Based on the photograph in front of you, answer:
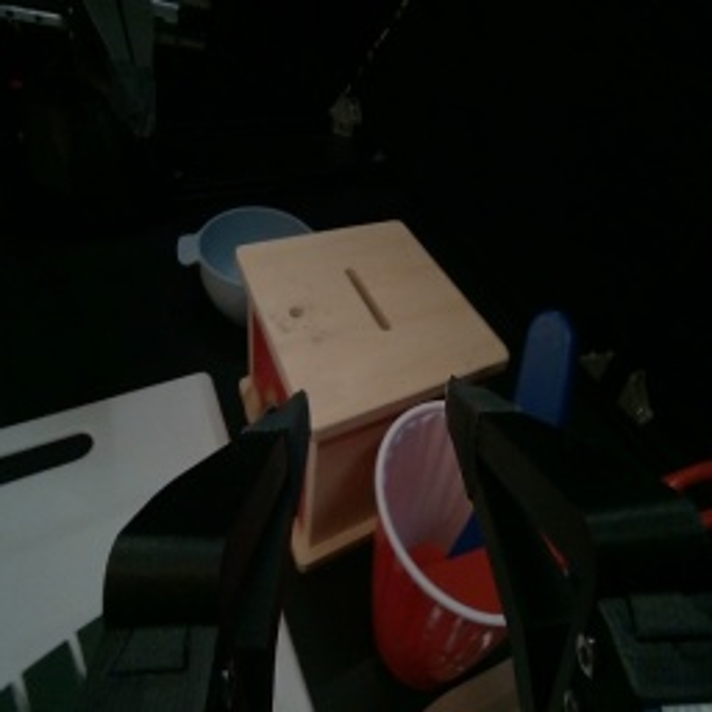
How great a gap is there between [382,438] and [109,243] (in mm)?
382

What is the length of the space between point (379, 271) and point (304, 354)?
3.73 inches

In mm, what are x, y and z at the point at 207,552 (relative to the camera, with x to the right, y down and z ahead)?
(-25, 24, 71)

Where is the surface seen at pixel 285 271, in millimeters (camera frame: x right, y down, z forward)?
(-52, -45, 307)

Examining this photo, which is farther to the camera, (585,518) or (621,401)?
(621,401)

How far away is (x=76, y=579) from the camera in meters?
0.259

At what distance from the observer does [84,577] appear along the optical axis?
0.858ft

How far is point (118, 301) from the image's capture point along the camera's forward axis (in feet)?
1.380

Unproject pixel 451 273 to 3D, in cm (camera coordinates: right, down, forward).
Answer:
(12.0, -8.0, 56.0)

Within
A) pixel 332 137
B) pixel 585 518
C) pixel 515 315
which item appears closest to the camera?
pixel 585 518

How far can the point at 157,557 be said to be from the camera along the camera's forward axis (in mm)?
70

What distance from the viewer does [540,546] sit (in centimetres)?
11.1

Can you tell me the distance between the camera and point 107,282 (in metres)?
0.435

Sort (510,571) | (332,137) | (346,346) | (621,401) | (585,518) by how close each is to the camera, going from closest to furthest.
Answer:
(585,518) → (510,571) → (346,346) → (621,401) → (332,137)

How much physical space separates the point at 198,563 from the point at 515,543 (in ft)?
0.259

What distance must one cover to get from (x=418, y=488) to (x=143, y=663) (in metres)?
0.212

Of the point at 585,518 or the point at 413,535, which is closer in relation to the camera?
the point at 585,518

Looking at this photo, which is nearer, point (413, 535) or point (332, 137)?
point (413, 535)

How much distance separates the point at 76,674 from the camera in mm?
199

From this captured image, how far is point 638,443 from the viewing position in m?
0.407

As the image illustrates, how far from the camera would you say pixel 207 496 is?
8.3 cm

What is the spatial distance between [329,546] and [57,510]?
18.1 centimetres

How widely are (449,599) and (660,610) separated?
4.76 inches
